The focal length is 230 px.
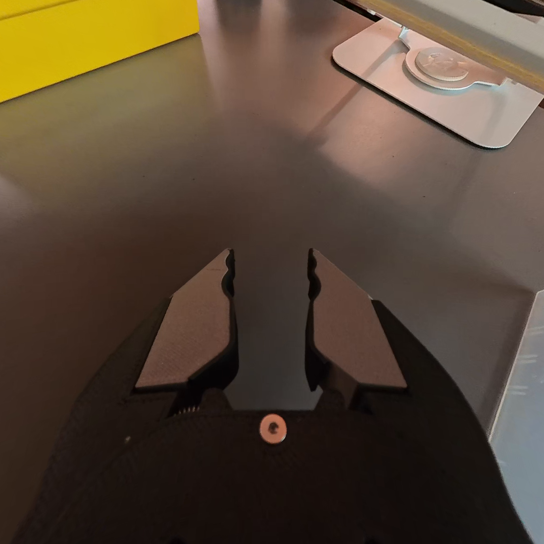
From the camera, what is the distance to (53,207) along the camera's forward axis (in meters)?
0.183

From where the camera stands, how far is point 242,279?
16.9 cm

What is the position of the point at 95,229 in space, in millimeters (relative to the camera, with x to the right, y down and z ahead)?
(-137, -33, 177)

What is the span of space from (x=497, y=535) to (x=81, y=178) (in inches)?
11.17

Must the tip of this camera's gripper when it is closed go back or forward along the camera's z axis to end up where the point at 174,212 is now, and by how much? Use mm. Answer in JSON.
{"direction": "forward", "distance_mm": 35}

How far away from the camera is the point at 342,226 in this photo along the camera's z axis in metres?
0.192

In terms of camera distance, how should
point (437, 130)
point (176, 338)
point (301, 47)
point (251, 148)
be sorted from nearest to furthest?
point (176, 338)
point (251, 148)
point (437, 130)
point (301, 47)

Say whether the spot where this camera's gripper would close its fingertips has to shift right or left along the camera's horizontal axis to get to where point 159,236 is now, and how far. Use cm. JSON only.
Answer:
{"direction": "left", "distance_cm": 8.7}

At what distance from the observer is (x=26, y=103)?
224mm

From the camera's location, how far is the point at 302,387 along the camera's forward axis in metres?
0.145

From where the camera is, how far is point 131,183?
0.642ft

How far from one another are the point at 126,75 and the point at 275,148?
0.620 feet

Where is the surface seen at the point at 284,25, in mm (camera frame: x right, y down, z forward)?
(17, -331, 306)

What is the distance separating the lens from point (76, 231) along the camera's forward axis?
0.176 metres

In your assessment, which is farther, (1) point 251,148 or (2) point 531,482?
(1) point 251,148

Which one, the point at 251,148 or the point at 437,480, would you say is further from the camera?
the point at 251,148

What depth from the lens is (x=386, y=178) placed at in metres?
0.214

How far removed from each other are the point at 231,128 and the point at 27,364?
245mm

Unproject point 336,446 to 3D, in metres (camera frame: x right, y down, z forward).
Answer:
(0.013, 0.036, 0.047)

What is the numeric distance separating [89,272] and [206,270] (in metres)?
0.114

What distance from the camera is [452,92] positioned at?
264 millimetres

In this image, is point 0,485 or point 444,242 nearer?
point 0,485

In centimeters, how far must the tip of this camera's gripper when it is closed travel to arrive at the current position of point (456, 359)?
14.6

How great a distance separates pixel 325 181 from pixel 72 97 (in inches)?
10.55

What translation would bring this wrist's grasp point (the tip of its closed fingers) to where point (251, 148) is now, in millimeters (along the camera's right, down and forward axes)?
(-19, -105, 67)

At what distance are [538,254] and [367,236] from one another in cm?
14.5

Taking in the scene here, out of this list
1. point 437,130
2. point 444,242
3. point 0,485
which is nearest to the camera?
point 0,485
